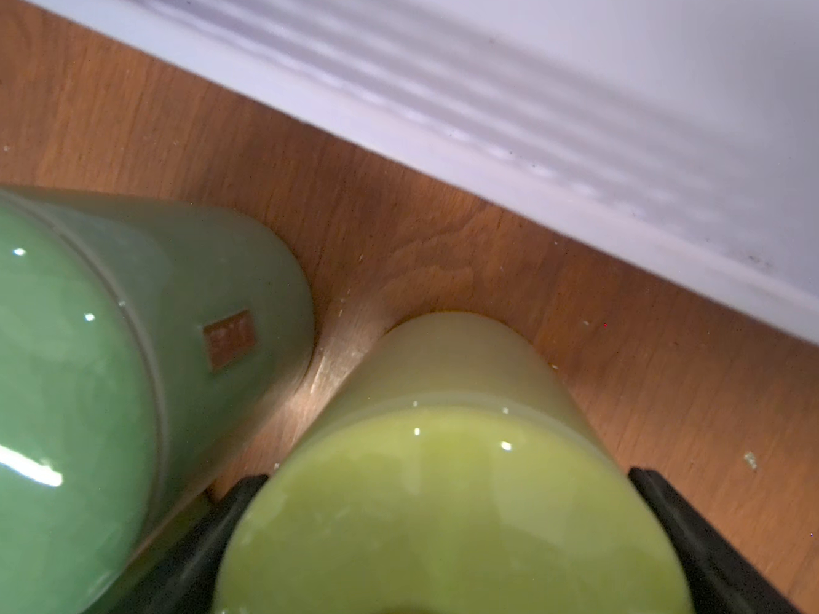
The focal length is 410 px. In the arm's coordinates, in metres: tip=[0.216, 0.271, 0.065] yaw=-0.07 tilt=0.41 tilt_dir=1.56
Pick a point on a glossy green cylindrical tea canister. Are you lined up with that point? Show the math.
Glossy green cylindrical tea canister: at (94, 328)
Where the gripper would land: (458, 406)
Error right in the picture ~ -0.058 m
Error up in the picture ~ 0.042 m
Picture right, in the arm's axes = (cos(yaw), sin(yaw)) = (cos(-0.07), sin(-0.07)) = (0.998, -0.070)
Picture up, in the arm's axes = (-sin(yaw), cos(yaw)) = (0.070, 0.998)
Move = error right * picture right + error up * picture up = -0.058 * (0.998, -0.070) + 0.042 * (0.070, 0.998) = (-0.055, 0.046) m
New position = tip + move = (0.216, 0.271) + (-0.055, 0.046) = (0.161, 0.317) m
Distance to move = sqrt((-0.055)**2 + 0.046**2) = 0.072 m
Lined up (within 0.02 m)? 0.072 >= 0.02, so no
